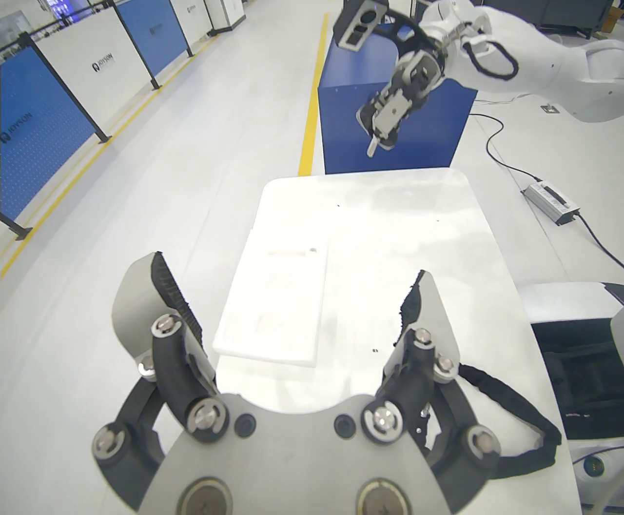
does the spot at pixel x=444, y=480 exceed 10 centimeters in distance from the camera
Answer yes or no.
no

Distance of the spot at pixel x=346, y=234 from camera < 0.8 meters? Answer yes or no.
yes

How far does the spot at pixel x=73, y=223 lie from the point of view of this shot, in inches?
74.4

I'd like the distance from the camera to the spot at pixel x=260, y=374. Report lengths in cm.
44.2

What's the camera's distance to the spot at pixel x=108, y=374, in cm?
111.1

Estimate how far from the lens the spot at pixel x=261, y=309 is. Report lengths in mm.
486

